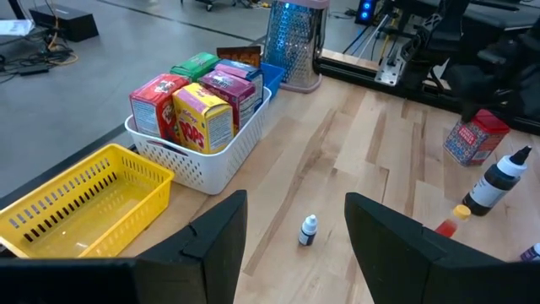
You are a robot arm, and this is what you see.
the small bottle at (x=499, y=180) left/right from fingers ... right 29.1 centimeters
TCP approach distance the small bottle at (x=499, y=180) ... 23.1 centimeters
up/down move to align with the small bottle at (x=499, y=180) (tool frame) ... down 9.9 centimeters
